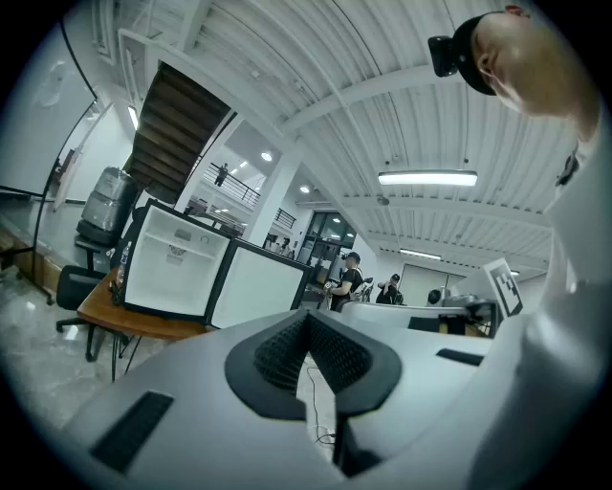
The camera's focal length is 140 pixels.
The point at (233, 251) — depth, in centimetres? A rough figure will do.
62 centimetres
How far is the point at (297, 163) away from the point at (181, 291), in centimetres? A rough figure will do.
204 centimetres
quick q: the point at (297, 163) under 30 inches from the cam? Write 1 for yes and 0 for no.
0
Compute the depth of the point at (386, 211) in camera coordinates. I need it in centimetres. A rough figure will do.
281 centimetres
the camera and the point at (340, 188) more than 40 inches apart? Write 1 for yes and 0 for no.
1
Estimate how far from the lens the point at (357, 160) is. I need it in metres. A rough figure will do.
1.93 metres
